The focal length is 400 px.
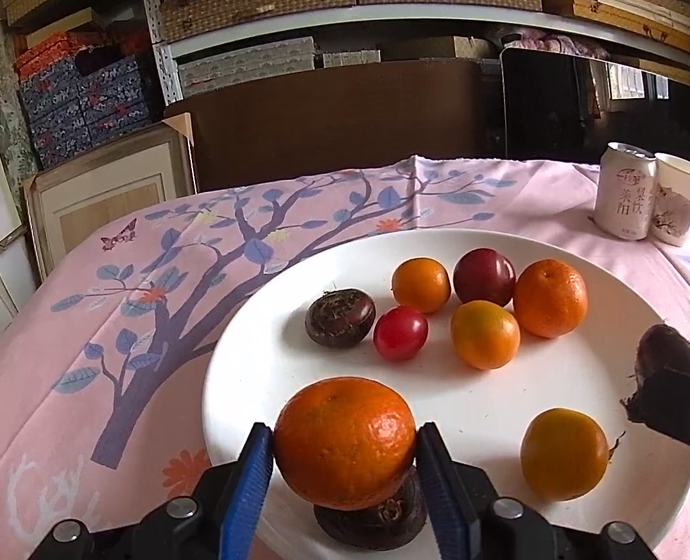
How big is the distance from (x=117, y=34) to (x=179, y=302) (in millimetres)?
1447

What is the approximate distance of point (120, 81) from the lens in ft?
3.242

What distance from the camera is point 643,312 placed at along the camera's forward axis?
0.615ft

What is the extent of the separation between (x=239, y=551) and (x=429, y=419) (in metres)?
0.128

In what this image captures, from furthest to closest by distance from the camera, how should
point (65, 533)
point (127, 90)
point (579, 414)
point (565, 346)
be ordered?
point (127, 90) → point (565, 346) → point (579, 414) → point (65, 533)

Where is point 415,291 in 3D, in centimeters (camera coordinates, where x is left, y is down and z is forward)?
(-4.2, 0.6, 23.1)

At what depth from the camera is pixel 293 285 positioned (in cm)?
24.9

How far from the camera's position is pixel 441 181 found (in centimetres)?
46.3

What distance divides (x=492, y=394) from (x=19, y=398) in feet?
1.084

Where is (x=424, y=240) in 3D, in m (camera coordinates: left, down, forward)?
(-0.058, -0.030, 0.284)

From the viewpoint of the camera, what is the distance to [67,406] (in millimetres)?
212

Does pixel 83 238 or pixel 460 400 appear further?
pixel 83 238

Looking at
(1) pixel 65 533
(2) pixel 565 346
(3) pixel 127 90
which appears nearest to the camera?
(1) pixel 65 533

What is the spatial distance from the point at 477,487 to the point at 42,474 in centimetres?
23.9

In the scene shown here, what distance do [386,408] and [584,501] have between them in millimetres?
105

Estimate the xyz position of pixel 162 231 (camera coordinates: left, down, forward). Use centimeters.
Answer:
(21.9, -6.4, 44.0)

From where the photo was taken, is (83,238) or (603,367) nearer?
(603,367)

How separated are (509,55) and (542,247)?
2.832ft

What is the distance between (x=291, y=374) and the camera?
210 millimetres

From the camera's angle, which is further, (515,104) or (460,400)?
(515,104)

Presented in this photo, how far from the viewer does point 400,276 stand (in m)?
0.237

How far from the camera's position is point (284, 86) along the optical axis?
3.203 feet

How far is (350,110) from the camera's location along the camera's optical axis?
99.9 centimetres
